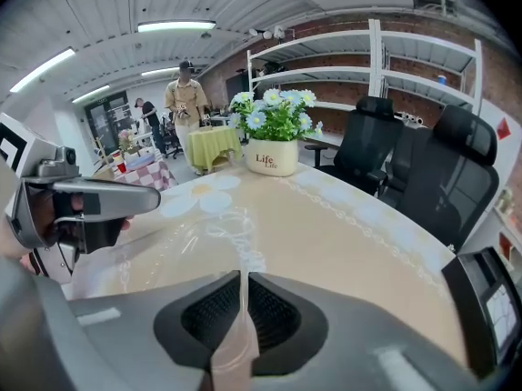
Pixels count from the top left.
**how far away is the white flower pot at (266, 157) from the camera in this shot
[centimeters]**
28.2 centimeters.

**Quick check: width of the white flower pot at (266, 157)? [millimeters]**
71 millimeters.

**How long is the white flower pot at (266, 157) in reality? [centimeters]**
11.8 centimeters.

